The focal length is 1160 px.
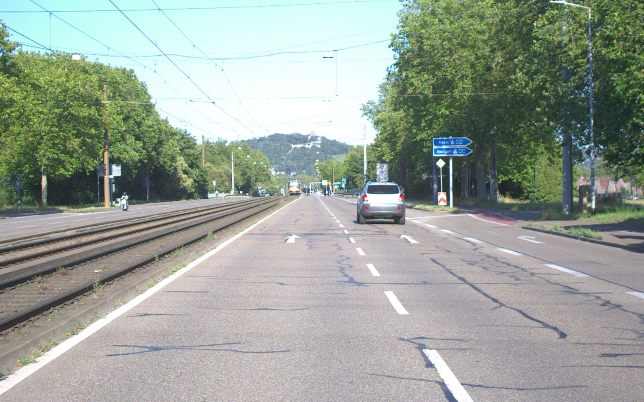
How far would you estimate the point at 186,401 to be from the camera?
8.24 meters

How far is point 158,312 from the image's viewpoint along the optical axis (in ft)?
45.9

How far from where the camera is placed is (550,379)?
927 cm

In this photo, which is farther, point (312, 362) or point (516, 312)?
point (516, 312)

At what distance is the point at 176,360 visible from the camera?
10.1m

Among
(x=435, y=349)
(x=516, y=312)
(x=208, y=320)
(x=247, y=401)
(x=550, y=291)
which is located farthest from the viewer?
(x=550, y=291)

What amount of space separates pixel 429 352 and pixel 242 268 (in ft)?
36.0

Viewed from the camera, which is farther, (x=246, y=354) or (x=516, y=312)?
(x=516, y=312)

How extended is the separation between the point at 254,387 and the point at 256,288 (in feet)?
27.7

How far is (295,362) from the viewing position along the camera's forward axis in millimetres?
10001

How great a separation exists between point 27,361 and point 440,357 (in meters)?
3.57

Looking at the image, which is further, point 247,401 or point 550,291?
point 550,291

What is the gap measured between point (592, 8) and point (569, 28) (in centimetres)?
175

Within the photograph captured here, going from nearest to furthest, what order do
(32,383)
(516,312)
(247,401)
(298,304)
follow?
(247,401) < (32,383) < (516,312) < (298,304)

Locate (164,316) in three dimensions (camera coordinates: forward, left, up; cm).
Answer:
(1329, 180, -131)

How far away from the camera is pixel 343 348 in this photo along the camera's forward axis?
10.9 meters

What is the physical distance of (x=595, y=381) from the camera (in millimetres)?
9078

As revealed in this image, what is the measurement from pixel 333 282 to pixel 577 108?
3475cm

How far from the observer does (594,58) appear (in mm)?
50162

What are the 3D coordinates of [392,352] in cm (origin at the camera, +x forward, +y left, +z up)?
(1072, -65, -139)

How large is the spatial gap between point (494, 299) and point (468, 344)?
4.68 m

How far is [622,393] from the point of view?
8589 millimetres

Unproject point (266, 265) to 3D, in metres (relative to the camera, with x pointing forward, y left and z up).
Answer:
(22.29, 1.06, -1.22)
